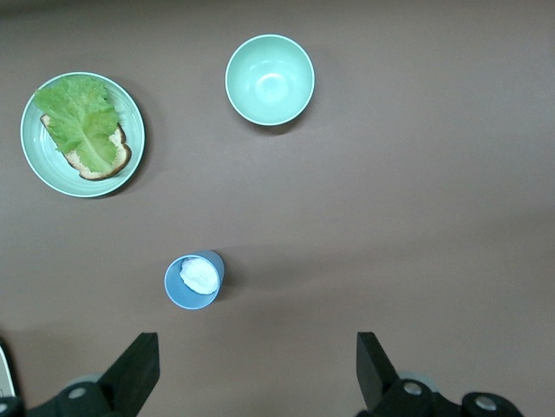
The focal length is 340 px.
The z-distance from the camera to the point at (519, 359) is 59.2 cm.
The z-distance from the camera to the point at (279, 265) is 57.9 cm.
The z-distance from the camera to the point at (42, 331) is 58.5 cm.
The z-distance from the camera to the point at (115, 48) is 55.2 cm.
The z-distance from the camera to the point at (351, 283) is 58.1 cm.
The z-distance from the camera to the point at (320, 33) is 55.1 cm.
